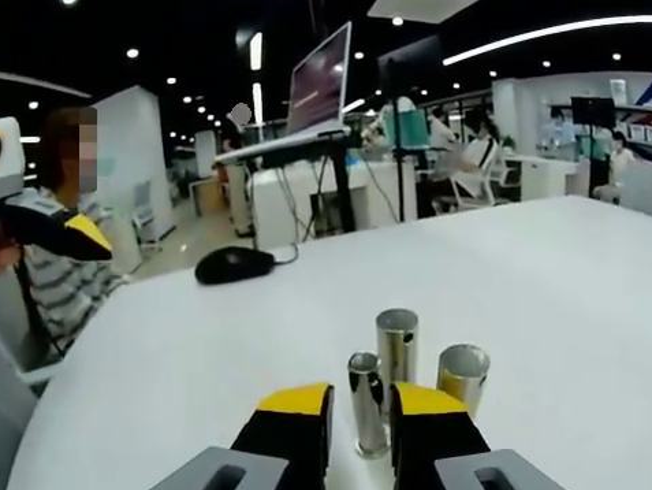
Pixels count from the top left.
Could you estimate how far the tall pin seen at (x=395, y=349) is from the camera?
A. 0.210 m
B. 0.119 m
B. 0.119 m
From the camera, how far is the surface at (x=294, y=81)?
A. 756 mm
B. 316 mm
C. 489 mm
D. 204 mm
A. 756 mm
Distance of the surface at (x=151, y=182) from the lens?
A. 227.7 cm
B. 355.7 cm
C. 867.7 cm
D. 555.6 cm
B. 355.7 cm
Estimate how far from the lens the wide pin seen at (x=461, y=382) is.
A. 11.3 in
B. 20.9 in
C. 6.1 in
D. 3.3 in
D. 3.3 in
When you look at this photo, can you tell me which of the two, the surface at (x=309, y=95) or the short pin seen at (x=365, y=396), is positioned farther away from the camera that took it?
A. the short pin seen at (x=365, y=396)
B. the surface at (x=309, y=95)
B. the surface at (x=309, y=95)
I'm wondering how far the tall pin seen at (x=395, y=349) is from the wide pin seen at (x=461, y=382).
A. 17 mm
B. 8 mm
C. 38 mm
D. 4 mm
C. 38 mm
